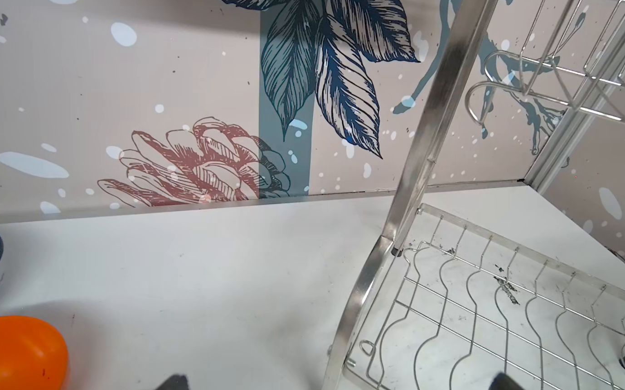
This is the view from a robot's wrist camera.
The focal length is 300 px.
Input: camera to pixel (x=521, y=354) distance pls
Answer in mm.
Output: Estimated at 336 mm.
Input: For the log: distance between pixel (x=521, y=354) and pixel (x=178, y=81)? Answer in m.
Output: About 0.528 m apart.
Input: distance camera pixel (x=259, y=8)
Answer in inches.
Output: Looks like 15.6 in.
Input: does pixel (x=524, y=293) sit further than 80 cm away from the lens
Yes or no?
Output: no
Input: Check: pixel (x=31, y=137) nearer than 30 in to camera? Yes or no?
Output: yes
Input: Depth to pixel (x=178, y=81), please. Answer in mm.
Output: 414 mm from the camera.
